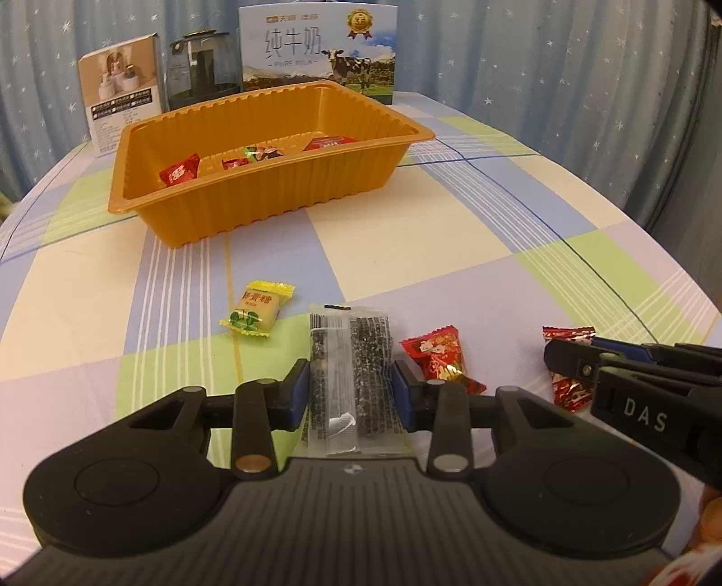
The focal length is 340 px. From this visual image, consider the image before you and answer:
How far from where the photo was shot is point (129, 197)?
20.0cm

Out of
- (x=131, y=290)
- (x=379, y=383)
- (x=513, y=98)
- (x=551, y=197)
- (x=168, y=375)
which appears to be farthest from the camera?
(x=513, y=98)

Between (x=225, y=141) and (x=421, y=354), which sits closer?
(x=421, y=354)

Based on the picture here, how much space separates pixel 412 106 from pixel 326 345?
0.574 metres

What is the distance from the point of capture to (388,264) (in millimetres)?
238

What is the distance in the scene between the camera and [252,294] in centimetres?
19.6

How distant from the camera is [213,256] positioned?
0.783 feet

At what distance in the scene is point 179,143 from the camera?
328mm

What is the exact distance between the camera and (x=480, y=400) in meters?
0.092

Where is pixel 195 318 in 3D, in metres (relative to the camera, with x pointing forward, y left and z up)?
(0.195, 0.098, -0.021)

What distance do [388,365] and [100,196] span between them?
38.4 centimetres

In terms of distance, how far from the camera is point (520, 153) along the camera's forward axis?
42.3 cm

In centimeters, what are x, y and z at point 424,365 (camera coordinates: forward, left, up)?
(16.2, -3.6, -4.0)

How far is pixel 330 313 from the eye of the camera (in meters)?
0.166

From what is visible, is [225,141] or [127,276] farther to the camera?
[225,141]

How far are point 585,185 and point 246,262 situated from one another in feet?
1.449

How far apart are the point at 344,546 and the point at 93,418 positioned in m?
0.178

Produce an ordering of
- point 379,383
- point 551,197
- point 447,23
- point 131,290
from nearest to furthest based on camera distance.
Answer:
point 379,383
point 131,290
point 551,197
point 447,23

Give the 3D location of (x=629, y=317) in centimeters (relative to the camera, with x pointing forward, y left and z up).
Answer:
(20.3, -22.4, -2.6)

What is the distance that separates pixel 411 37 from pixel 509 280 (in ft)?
2.325

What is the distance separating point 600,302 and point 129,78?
656mm

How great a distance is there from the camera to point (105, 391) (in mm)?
151
